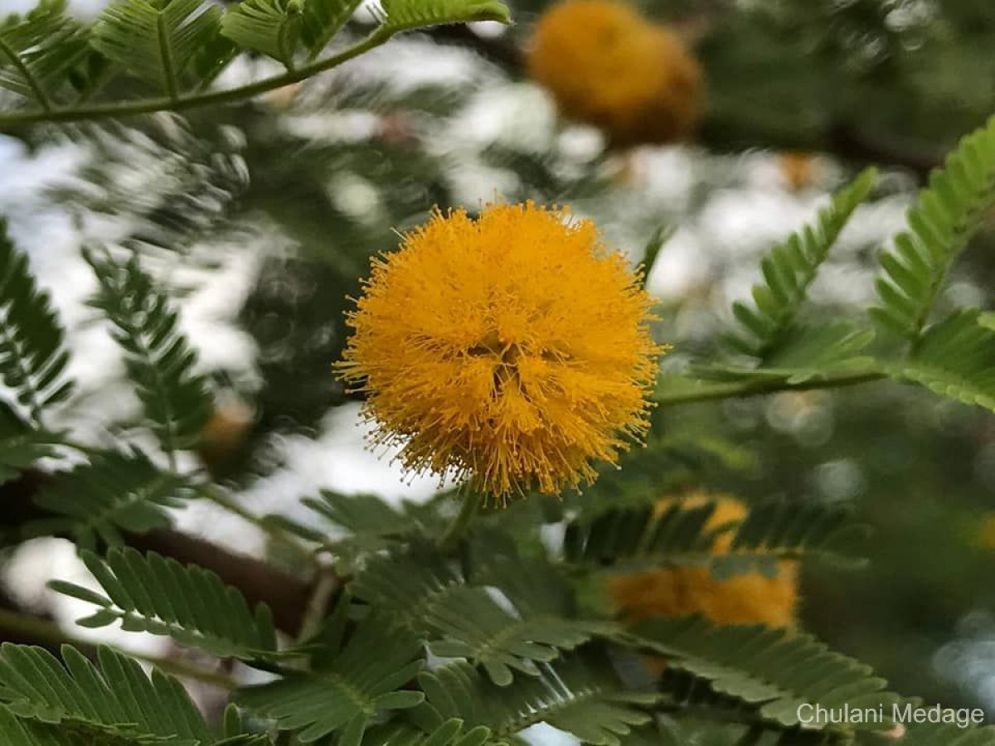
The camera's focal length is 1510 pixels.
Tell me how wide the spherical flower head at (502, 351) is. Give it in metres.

0.012 metres.

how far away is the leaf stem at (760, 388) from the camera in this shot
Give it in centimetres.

6.3 centimetres.

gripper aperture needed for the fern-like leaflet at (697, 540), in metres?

0.003 metres.

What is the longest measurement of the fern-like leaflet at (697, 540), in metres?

0.014 metres.

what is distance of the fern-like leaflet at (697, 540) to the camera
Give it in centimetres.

7.1 centimetres.

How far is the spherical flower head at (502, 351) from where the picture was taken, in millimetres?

58 millimetres.

